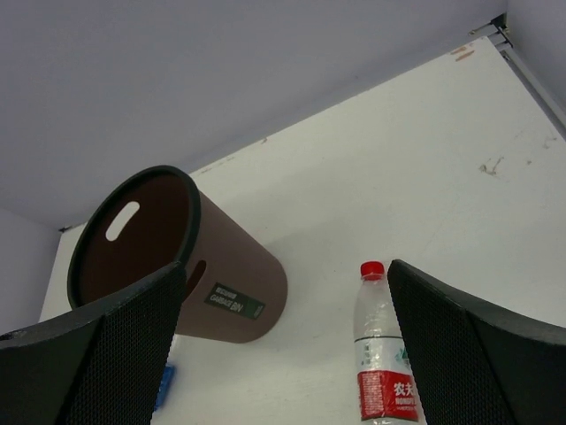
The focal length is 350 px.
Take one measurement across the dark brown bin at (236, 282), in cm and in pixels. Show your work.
Actual size ≈ 28.4 cm
Edge pixels: (85, 228), (285, 276)
Size in the image = sqrt((285 - 85)^2 + (276 - 228)^2) = 206 px
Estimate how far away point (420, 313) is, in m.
0.112
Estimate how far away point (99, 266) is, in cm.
44.0
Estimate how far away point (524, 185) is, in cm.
45.8
